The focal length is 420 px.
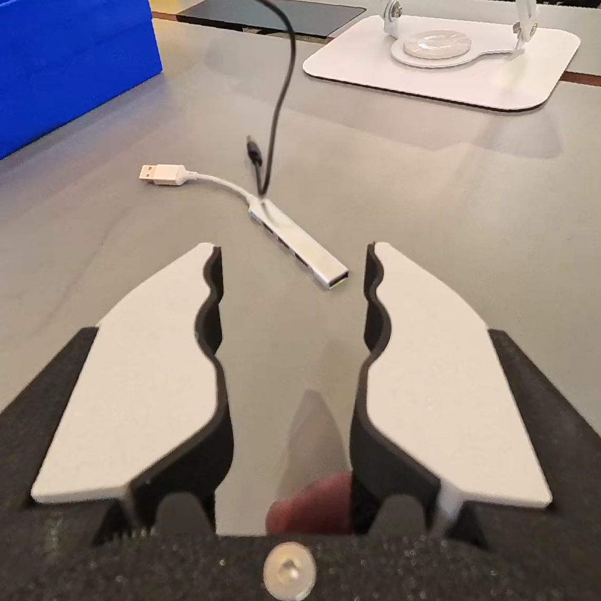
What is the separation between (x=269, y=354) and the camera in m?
0.211

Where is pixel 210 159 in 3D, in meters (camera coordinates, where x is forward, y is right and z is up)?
(0.328, -0.071, 0.113)

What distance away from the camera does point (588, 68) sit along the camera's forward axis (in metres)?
0.355

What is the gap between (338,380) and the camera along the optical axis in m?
0.198

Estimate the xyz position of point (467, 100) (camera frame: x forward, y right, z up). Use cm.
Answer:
(33.6, 13.5, 16.4)

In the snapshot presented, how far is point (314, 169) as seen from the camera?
0.999ft

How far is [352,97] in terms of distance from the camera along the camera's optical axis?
1.204 ft

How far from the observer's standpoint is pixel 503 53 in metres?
0.380

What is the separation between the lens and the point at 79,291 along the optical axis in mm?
251

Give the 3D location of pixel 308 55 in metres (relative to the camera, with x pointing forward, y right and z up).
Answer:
(0.434, 0.009, 0.261)

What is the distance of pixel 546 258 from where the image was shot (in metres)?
0.231

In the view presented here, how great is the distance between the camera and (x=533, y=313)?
210 millimetres
